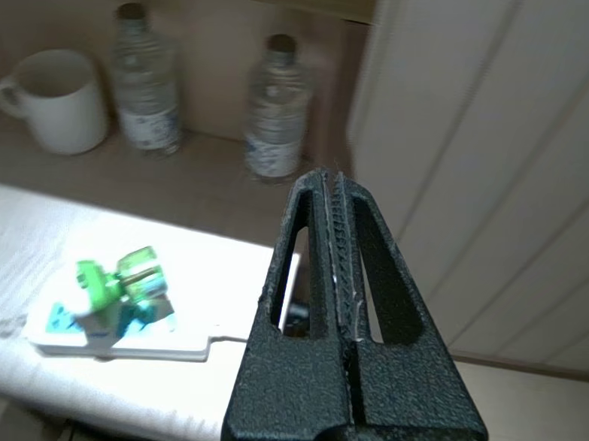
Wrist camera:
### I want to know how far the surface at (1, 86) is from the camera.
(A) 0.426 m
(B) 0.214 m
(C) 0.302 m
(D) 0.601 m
D

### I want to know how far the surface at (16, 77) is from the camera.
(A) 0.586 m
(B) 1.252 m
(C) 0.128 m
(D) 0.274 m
A

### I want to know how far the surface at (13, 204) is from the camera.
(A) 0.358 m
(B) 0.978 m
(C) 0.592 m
C

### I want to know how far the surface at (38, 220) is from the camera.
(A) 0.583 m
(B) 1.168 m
A

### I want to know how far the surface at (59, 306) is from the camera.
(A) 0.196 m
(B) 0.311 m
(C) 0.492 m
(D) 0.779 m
C

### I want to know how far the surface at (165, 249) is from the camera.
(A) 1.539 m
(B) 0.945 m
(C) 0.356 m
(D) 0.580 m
D

